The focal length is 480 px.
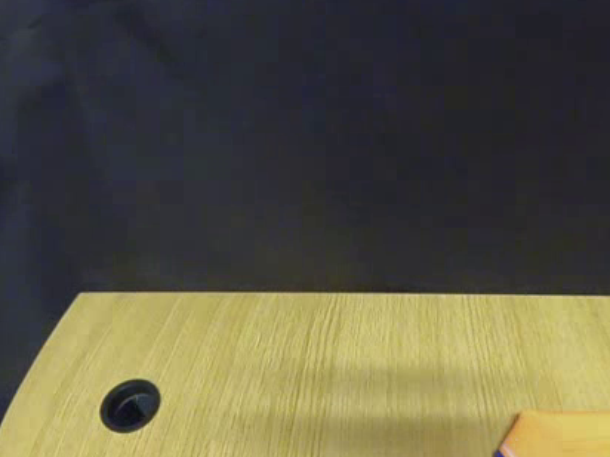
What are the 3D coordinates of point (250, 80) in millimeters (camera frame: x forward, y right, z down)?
(345, -50, -125)

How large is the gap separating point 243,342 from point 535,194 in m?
0.27

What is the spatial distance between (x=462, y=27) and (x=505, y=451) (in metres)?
0.31

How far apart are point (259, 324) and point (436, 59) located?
281mm

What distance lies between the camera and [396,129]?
1.083 feet

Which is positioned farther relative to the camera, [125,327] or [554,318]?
[125,327]

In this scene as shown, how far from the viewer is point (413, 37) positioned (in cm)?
28.9

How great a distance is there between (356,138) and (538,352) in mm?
235

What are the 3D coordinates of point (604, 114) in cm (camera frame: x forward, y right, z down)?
(27.4, 19.4, -10.1)

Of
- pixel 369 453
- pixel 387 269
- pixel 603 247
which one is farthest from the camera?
pixel 387 269

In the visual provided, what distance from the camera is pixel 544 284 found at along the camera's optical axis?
370 millimetres

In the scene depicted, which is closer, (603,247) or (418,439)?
(418,439)

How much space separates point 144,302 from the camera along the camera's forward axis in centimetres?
48.1

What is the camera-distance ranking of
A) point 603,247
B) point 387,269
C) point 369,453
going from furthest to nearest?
point 387,269, point 603,247, point 369,453

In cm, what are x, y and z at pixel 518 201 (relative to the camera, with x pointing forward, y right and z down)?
(33.0, 15.7, -2.6)

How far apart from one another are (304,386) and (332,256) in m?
0.13

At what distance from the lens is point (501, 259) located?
36.7 cm

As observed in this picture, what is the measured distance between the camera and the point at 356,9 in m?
0.29

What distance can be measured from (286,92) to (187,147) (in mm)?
102

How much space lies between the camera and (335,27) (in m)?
0.30

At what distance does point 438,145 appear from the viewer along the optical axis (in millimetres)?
325

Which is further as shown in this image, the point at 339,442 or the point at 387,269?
the point at 387,269

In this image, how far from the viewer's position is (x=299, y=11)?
0.999 ft
